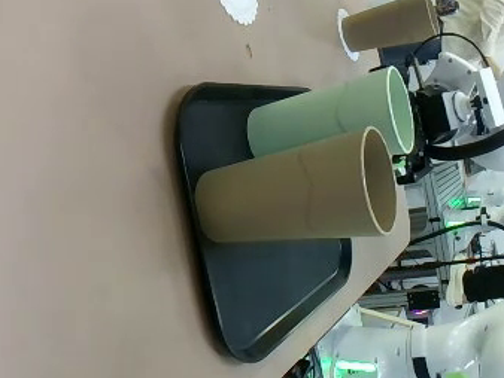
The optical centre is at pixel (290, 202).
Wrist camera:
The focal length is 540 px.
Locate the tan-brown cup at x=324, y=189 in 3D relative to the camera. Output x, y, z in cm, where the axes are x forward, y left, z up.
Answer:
[39.5, -2.3, 0.9]
